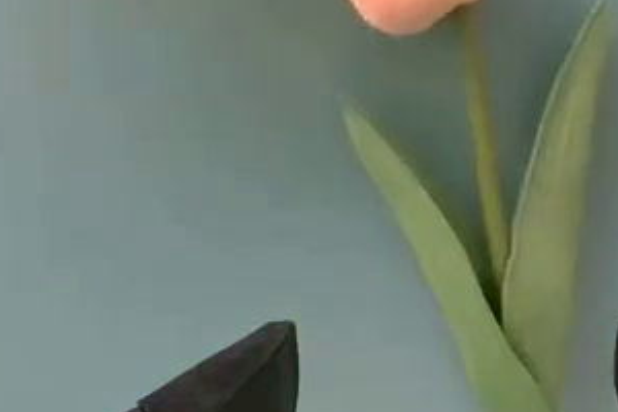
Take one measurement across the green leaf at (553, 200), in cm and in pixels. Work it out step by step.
Physical size ≈ 1.5 cm
Endpoints: (520, 196), (584, 204)
Size in the image = sqrt((584 - 520)^2 + (204 - 196)^2) = 64 px
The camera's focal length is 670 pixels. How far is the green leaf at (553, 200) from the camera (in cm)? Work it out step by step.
Distance = focal length * physical size / size in the image = 670 * 1.5 / 64 = 15.7 cm
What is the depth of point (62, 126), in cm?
14.3
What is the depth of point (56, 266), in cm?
15.1
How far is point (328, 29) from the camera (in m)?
0.142
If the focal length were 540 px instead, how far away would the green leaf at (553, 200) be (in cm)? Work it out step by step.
Distance = focal length * physical size / size in the image = 540 * 1.5 / 64 = 12.7 cm
